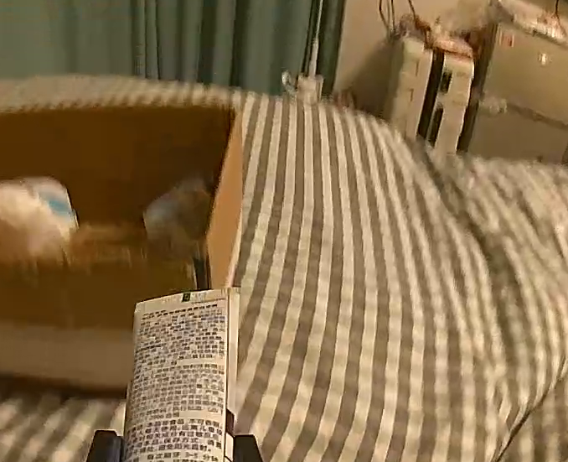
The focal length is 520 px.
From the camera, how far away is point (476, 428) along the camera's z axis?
0.975ft

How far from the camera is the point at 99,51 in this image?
6.305 feet

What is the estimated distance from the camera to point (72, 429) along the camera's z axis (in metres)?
0.250

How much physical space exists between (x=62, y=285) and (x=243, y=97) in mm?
501

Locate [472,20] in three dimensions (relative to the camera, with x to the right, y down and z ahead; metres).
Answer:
(0.801, -0.869, 1.903)

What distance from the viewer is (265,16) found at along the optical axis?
215.6 centimetres

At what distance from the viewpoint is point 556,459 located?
272 millimetres

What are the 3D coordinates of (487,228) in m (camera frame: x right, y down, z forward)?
(0.200, -0.008, 0.480)

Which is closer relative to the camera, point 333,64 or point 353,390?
point 353,390

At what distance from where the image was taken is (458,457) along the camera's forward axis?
27.8cm

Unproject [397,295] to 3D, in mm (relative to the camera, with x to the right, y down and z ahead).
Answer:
(87, 47, 387)

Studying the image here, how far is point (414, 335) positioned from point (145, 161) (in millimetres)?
239

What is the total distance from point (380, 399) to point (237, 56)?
216.7cm

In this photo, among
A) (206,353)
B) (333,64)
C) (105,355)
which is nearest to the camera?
(206,353)

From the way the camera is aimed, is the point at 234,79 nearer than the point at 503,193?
No

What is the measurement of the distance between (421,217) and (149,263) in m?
0.342

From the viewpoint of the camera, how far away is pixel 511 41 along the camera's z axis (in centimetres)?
164.2

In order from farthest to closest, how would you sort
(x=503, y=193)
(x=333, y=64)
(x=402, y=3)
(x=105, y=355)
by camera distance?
(x=333, y=64) → (x=402, y=3) → (x=503, y=193) → (x=105, y=355)

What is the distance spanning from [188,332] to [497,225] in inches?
17.40

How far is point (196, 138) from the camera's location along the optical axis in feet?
1.253

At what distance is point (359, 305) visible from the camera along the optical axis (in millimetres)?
372

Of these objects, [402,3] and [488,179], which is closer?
[488,179]

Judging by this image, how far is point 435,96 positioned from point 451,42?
0.733 feet
